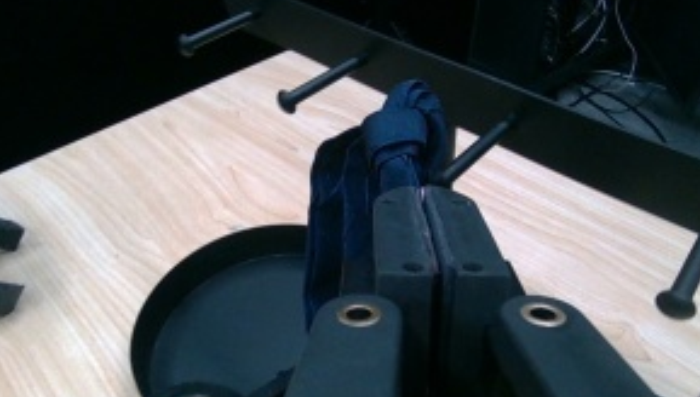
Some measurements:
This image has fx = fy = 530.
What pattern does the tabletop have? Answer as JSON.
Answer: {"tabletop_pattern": "wood grain"}
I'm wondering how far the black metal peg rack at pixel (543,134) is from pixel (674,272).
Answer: Approx. 9.9 inches
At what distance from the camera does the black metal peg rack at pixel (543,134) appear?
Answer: Approx. 6.5 inches
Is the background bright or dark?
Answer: The background is mostly dark.
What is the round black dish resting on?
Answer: The round black dish is resting on the table.
